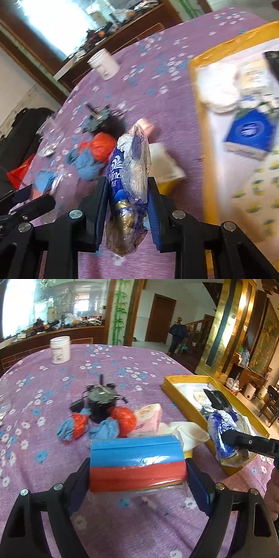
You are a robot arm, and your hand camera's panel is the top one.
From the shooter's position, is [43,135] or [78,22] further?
[78,22]

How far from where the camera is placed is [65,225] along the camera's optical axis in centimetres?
6.7

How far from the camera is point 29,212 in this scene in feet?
0.447

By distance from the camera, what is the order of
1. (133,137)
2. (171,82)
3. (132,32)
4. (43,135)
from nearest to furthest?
(133,137) < (171,82) < (43,135) < (132,32)

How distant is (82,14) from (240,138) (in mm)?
1661

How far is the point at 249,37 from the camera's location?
0.224 metres

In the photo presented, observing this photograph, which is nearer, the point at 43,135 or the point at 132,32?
the point at 43,135

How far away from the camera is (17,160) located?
117.2 centimetres

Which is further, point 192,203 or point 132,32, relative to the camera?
point 132,32

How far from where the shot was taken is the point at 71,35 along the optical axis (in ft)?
4.561

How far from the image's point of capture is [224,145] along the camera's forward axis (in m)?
0.189

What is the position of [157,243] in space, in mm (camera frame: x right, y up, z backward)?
(10, -50, -71)

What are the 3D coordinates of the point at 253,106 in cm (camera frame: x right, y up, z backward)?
(12.9, 3.6, -16.0)

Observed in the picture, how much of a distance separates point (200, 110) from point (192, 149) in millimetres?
53

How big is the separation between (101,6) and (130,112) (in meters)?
1.343

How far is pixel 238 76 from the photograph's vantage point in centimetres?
21.2

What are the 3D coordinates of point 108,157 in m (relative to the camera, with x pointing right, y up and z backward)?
(-0.049, -0.029, -0.270)

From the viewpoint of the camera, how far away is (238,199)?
12.1cm

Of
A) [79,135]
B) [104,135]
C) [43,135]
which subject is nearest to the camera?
[104,135]

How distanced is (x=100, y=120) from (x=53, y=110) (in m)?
1.817

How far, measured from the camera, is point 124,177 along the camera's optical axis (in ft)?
0.360

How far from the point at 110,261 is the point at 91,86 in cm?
72.3

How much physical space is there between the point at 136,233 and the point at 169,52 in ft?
1.680
